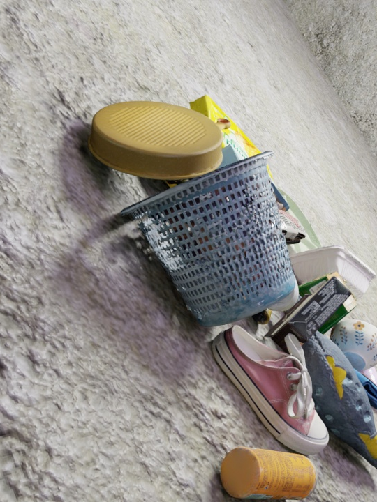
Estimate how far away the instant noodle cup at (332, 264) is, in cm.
134.7
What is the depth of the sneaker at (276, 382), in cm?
92.8
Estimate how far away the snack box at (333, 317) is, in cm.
121.5
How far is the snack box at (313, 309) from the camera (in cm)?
102.7
